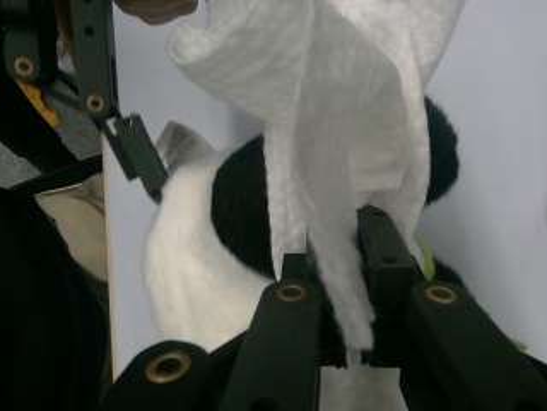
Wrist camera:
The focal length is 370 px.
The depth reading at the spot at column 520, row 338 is two hundred nineteen millimetres.
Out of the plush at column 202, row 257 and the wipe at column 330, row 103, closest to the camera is the wipe.
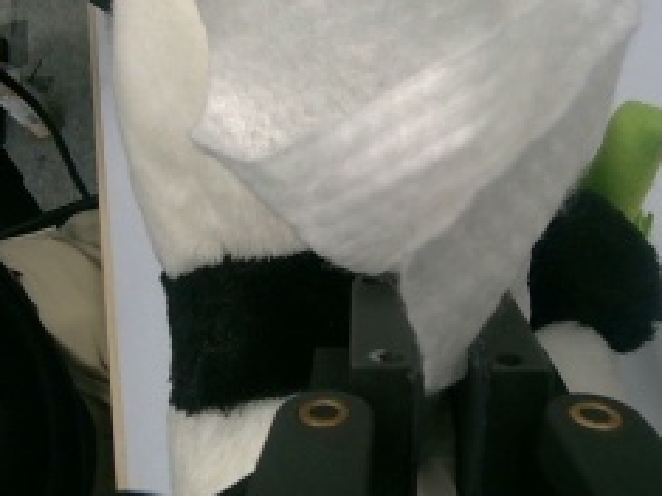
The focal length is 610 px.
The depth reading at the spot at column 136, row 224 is three hundred one millimetres.
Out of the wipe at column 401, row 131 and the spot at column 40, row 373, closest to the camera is the wipe at column 401, row 131.
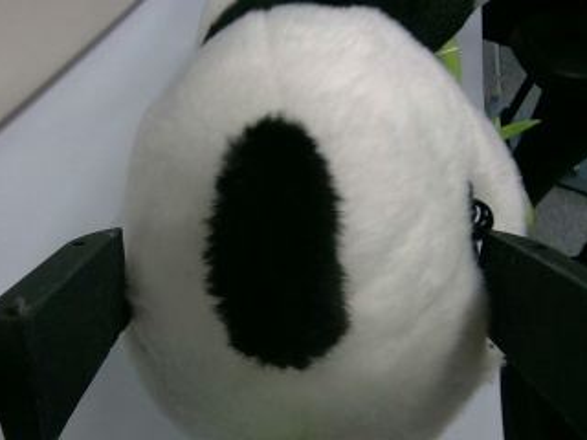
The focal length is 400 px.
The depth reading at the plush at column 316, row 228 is seventy-six millimetres.
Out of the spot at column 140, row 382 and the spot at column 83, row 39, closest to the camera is the spot at column 140, row 382.
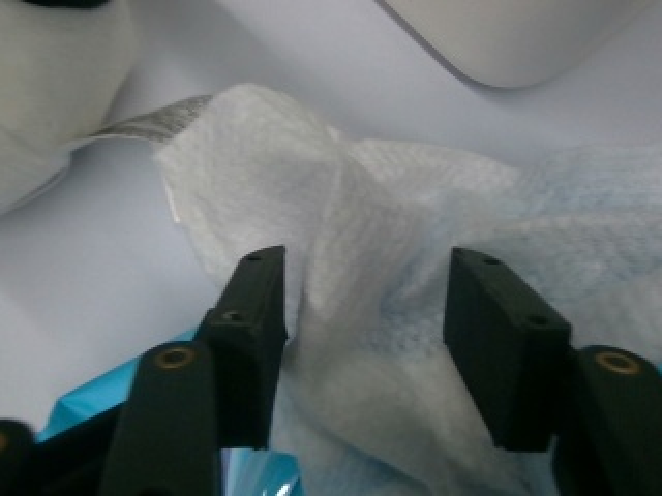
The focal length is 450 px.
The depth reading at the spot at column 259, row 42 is two hundred three millimetres.
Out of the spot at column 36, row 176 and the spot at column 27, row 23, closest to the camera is the spot at column 27, row 23.
